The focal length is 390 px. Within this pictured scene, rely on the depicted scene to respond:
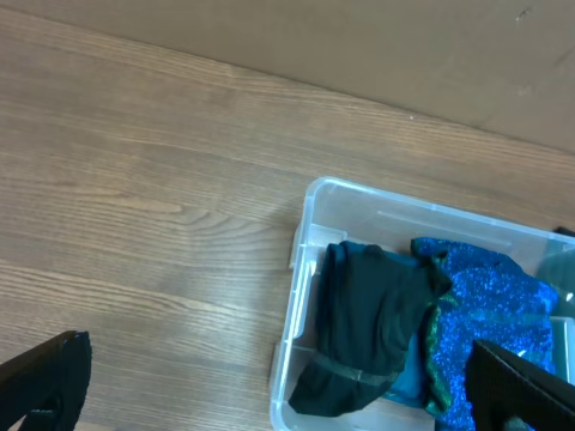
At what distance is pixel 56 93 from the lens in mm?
558

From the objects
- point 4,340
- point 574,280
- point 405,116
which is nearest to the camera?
point 4,340

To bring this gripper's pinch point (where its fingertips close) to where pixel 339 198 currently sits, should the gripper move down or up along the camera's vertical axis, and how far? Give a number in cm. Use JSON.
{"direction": "up", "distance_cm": 5.5}

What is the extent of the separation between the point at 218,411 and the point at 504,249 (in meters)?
0.433

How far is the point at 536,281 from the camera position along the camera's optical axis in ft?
1.586

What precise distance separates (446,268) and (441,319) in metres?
0.063

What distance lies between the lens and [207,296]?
515mm

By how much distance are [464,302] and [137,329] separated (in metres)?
0.403

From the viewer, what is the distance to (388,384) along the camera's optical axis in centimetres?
39.0

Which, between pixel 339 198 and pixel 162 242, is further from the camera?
pixel 162 242

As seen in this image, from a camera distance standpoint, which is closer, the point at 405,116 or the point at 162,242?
the point at 162,242

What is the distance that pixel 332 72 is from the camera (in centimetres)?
62.0

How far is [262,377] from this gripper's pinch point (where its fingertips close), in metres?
0.441

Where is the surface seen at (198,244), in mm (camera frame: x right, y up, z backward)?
(-123, -41, -533)

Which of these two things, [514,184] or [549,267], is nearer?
[549,267]

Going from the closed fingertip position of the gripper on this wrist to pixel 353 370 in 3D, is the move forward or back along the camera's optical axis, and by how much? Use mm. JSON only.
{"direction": "forward", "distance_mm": 292}

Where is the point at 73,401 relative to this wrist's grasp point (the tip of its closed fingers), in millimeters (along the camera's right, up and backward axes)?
(-46, -9, 7)

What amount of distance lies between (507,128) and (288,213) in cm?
42.8

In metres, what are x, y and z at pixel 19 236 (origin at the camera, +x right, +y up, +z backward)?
(-0.347, -0.027, -0.491)

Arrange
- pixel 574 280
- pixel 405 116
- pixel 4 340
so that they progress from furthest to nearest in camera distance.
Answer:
pixel 405 116 > pixel 574 280 > pixel 4 340

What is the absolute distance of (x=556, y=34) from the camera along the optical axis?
1.652 feet

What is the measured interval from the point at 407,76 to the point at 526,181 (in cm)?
28.6

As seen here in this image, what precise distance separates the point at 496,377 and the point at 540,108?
0.687 meters

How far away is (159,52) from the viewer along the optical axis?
2.010ft

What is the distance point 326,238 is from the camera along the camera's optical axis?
1.855 feet

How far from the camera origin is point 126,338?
0.480m

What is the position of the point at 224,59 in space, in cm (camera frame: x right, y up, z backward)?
(-10.2, 25.2, -62.4)
